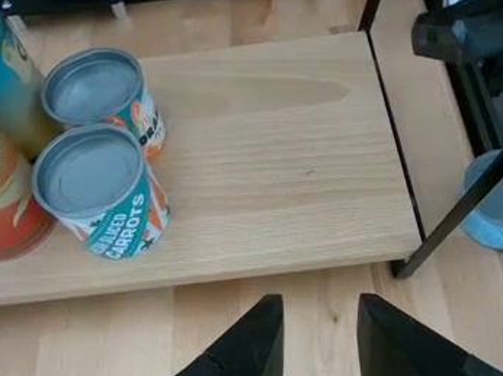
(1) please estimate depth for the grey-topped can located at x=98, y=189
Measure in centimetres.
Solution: roughly 26.7cm
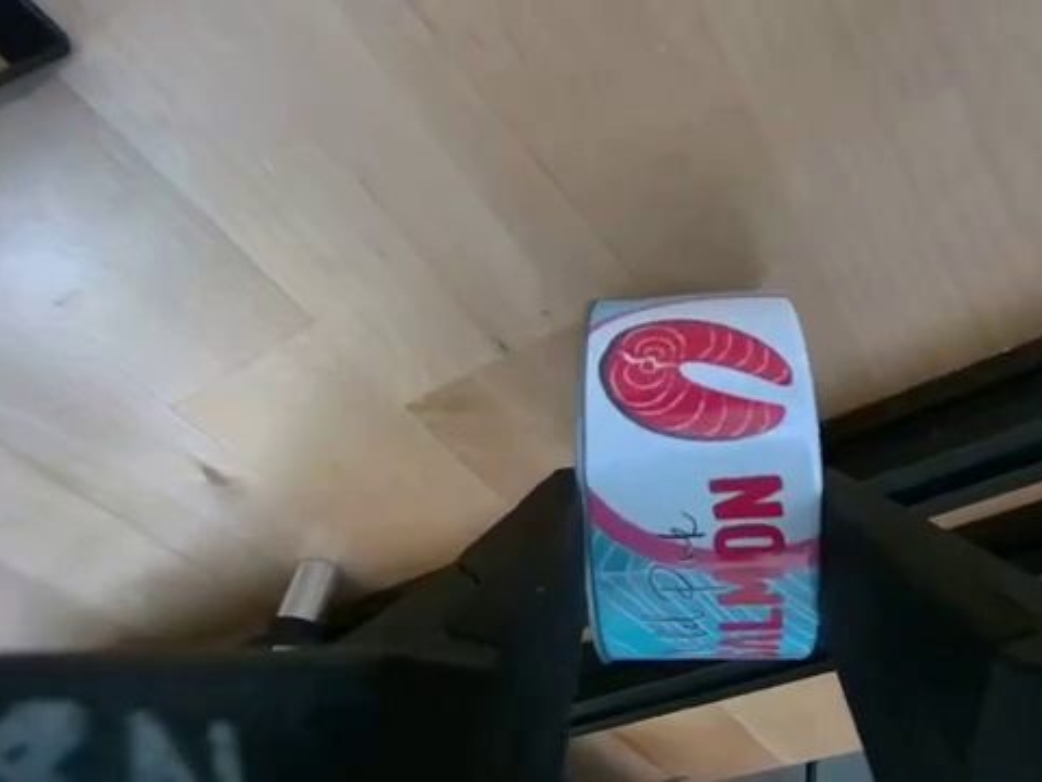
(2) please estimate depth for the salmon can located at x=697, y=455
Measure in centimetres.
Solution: roughly 9.6cm
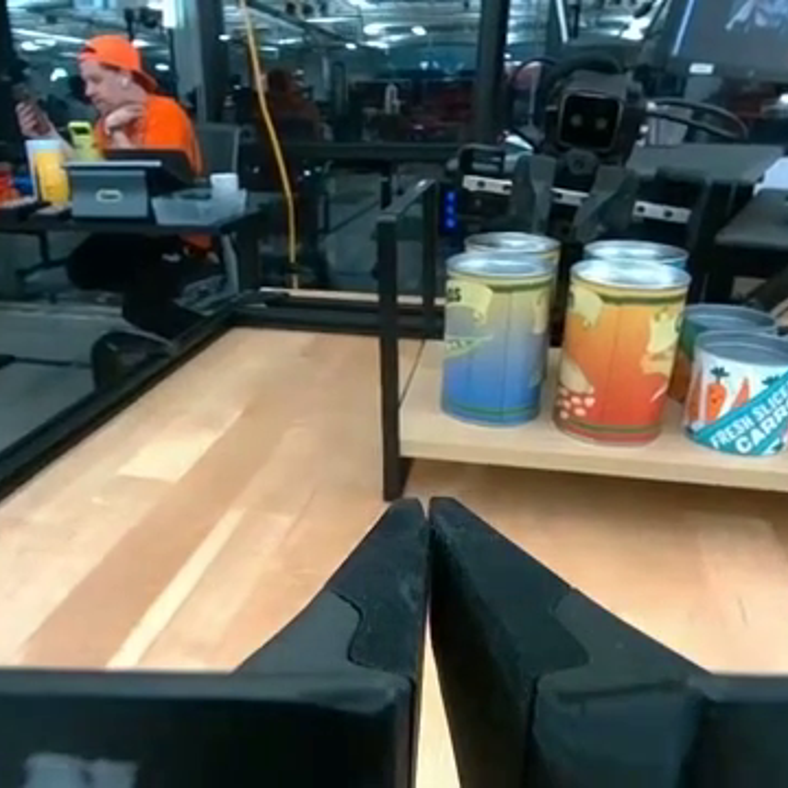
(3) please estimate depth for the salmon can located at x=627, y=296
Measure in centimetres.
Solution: roughly 40.4cm
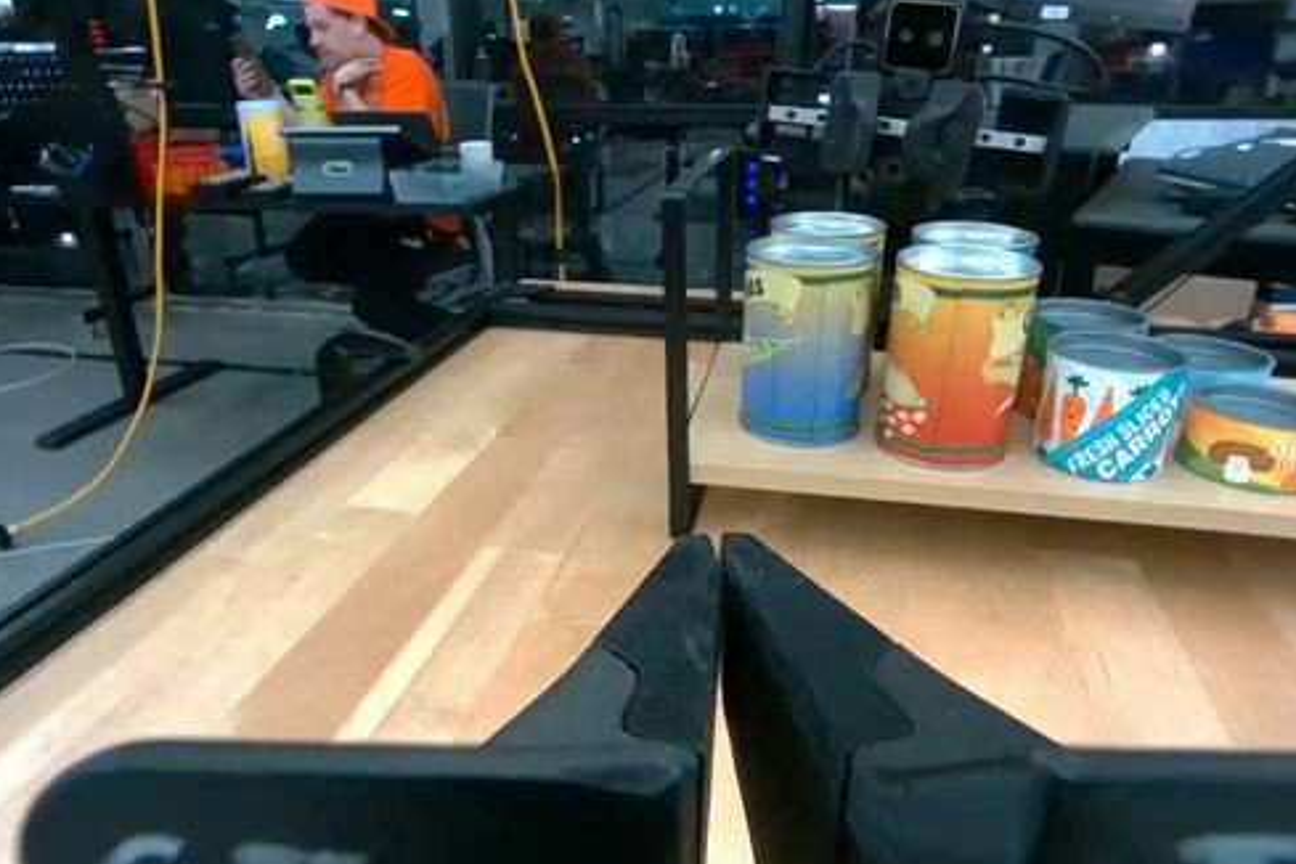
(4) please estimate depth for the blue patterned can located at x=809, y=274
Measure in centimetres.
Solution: roughly 42.1cm
